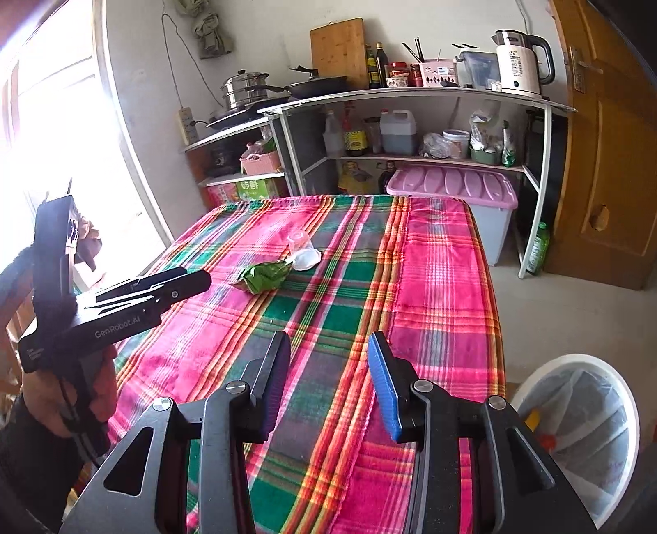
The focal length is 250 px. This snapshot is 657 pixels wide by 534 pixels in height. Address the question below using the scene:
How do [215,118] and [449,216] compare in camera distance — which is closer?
[449,216]

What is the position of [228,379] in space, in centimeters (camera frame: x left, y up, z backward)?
(9.6, -10.1, -22.0)

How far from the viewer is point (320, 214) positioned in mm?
444

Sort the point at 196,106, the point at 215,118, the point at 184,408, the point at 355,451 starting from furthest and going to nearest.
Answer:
the point at 196,106
the point at 215,118
the point at 355,451
the point at 184,408

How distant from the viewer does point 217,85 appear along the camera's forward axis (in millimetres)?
1170

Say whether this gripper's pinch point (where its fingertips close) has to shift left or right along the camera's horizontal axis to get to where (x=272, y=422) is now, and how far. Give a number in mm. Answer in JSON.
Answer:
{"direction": "left", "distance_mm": 19}

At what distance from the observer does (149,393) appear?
21.3 cm

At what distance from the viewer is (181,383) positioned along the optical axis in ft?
0.727

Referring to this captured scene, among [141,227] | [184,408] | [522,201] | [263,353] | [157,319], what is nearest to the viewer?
[184,408]

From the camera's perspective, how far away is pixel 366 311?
25.5 centimetres

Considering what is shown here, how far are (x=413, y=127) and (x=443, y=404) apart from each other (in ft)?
3.824

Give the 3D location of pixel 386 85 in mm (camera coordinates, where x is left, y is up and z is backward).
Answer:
(-274, 883, -902)

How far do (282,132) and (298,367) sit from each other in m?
0.985

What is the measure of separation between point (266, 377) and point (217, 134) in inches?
50.75

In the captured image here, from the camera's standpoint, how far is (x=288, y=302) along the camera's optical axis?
0.289 metres

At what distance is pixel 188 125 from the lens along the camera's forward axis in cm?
106.9

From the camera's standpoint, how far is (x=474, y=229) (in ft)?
1.074

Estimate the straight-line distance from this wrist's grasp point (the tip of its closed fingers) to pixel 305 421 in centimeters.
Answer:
9.4

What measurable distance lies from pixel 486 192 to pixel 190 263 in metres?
0.986

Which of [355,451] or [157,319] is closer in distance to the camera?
[157,319]

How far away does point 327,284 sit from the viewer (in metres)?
0.301

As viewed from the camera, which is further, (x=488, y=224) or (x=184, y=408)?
(x=488, y=224)

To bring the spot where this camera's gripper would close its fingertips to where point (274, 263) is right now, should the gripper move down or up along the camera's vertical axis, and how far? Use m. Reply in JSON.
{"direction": "up", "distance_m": 0.053}

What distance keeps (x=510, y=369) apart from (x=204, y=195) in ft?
5.688

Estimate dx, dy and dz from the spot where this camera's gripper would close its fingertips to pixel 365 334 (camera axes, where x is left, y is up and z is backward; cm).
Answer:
(-3.5, -1.8, -10.4)

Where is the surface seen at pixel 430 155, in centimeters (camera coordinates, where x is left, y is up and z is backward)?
(-46.2, 53.9, -96.4)

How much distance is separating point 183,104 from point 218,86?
0.330 meters
